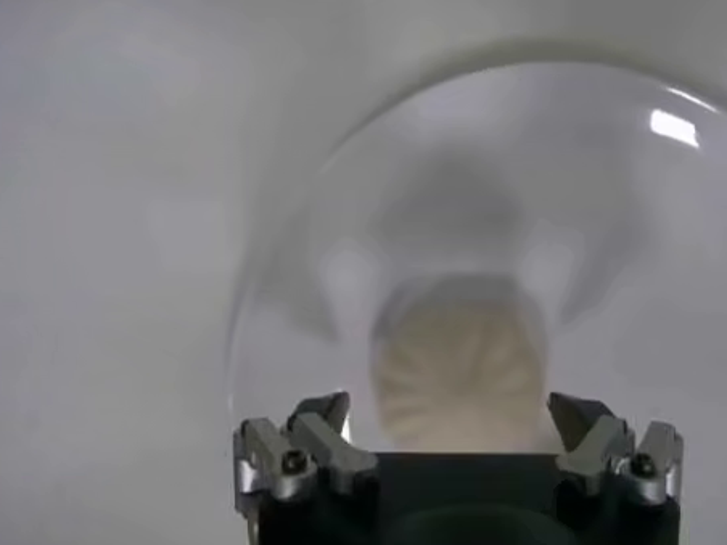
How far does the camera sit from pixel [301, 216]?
9.5 inches

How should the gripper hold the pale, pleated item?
Gently, without squeezing hard

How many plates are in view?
One

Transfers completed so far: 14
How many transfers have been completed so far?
14 transfers

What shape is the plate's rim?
Round

